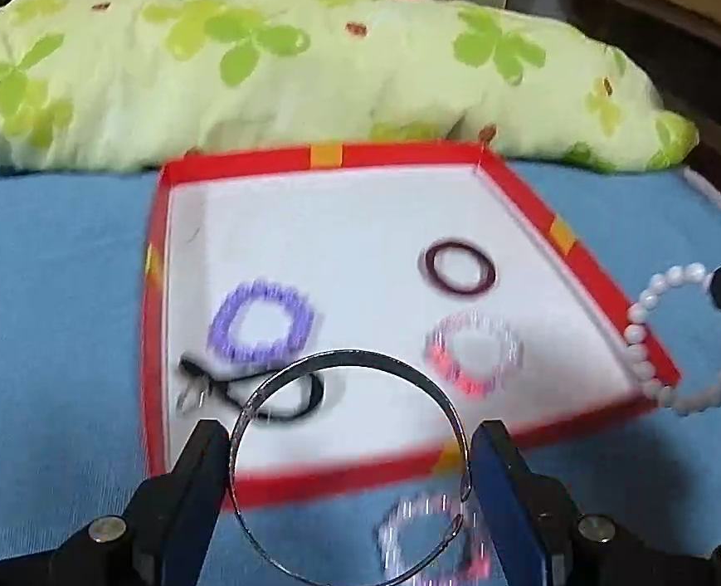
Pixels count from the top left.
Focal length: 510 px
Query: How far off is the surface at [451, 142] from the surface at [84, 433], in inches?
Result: about 14.4 inches
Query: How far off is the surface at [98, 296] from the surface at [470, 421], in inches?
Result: about 8.9 inches
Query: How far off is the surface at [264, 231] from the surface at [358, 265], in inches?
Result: about 2.8 inches
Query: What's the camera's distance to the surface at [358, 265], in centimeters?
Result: about 31.7 centimeters
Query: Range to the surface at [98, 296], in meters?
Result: about 0.282 meters
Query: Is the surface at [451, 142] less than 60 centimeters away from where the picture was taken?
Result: yes
